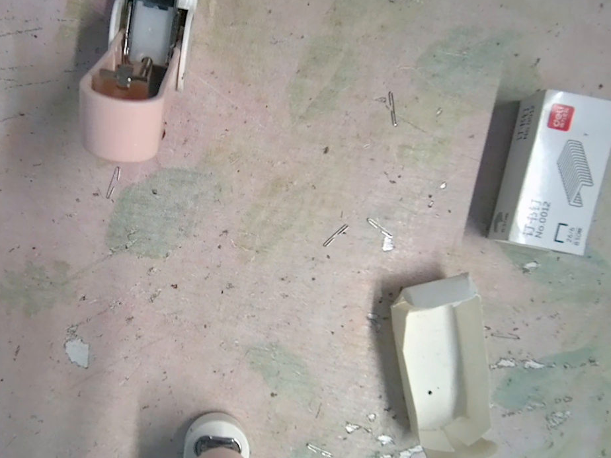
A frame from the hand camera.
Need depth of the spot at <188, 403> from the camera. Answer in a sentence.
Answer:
From the lens, the spot at <188, 403> is about 0.181 metres away.
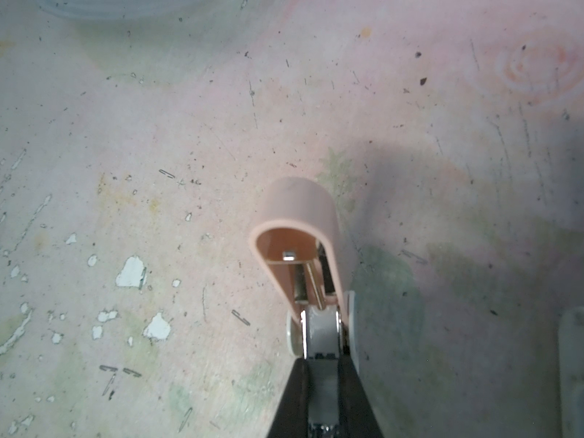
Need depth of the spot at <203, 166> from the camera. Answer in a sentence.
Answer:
From the lens, the spot at <203, 166> is about 0.157 metres away.
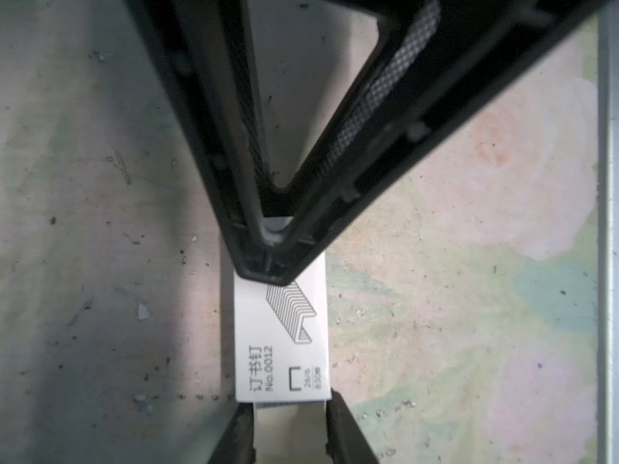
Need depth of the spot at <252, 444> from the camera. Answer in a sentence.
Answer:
From the lens, the spot at <252, 444> is about 0.074 metres away.
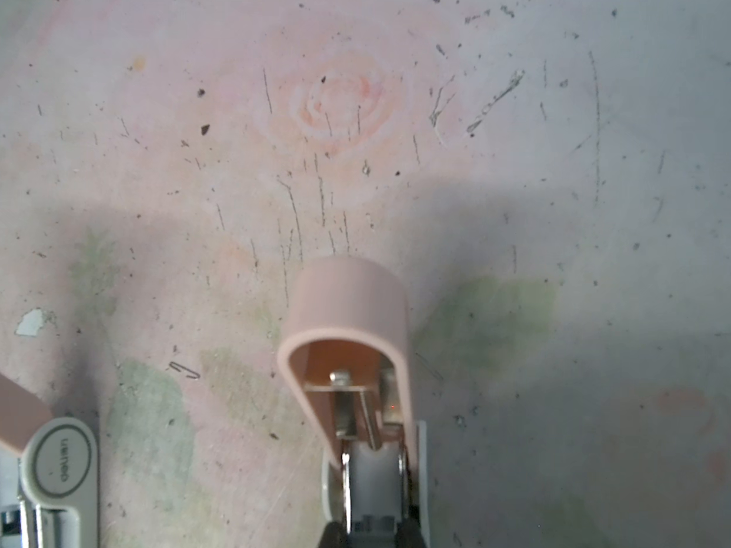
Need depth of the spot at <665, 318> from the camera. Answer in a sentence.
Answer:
From the lens, the spot at <665, 318> is about 0.118 metres away.
